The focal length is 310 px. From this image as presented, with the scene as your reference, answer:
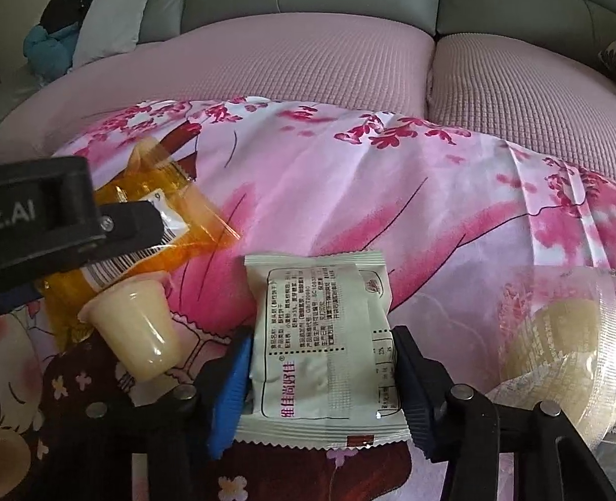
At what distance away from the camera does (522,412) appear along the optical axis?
0.208 feet

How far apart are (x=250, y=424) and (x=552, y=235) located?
18.3cm

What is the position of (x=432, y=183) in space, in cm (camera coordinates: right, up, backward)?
(7.4, 4.0, -17.2)

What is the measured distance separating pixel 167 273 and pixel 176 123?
0.574ft

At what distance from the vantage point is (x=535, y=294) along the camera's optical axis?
0.12 m

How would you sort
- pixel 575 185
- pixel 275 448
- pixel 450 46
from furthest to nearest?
pixel 450 46, pixel 575 185, pixel 275 448

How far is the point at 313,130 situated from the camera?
0.686ft

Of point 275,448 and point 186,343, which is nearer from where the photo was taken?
point 275,448

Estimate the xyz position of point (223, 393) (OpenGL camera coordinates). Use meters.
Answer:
(-0.024, -0.039, -0.078)

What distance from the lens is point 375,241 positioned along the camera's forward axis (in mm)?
154

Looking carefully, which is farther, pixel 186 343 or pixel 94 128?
pixel 94 128

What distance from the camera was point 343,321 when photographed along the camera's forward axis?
0.359ft

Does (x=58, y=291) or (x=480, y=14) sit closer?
(x=58, y=291)

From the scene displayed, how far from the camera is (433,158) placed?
186 millimetres

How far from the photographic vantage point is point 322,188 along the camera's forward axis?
0.18 meters

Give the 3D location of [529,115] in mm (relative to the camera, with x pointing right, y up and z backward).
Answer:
(231, 142, -243)

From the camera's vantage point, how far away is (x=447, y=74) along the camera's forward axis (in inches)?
14.18

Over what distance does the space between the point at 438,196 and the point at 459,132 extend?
8.6 centimetres

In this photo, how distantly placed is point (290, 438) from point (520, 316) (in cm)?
11.3

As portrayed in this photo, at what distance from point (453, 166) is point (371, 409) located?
0.16 meters

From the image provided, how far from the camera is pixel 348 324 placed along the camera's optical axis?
10.9 cm

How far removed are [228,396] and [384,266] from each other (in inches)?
3.55

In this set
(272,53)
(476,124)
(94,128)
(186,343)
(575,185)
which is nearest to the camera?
(186,343)
